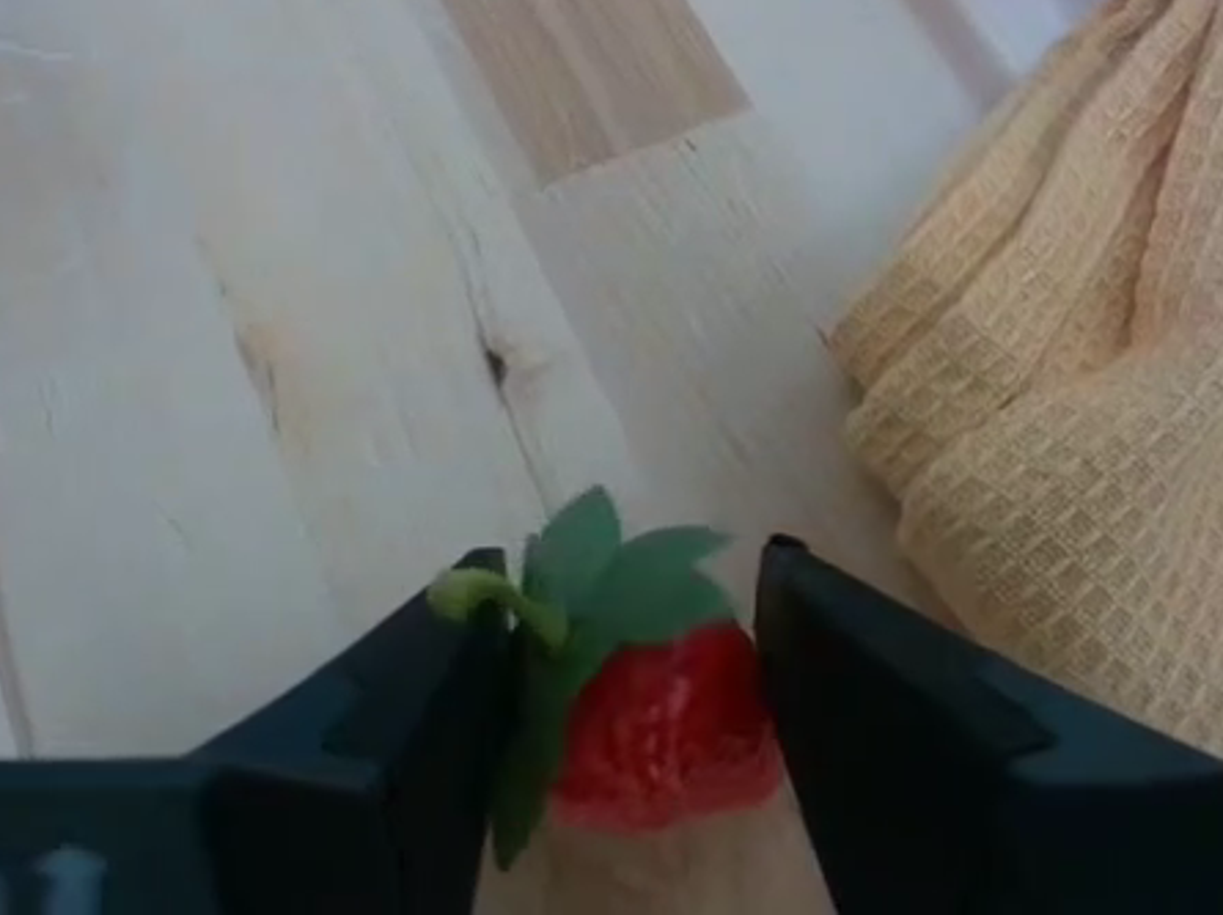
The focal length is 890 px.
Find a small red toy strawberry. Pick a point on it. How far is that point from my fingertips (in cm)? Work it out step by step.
Where the fingertips would meet: at (627, 586), depth ≈ 11.0 cm
Small red toy strawberry: at (641, 751), depth ≈ 9.5 cm
Ahead = object depth - fingertip depth = 9.5 - 11.0 = -1.5 cm
Right of the fingertips ≈ 0.0 cm
Down from the fingertips ≈ 1.5 cm
Total distance = sqrt(ahead^2 + right^2 + down^2) = sqrt((-1.5)^2 + 0.0^2 + 1.5^2) = 2.1 cm
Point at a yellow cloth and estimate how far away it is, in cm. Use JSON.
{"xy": [1125, 347], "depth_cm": 10.7}
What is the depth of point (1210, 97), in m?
0.115
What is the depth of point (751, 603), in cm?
12.0
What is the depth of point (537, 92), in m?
0.146
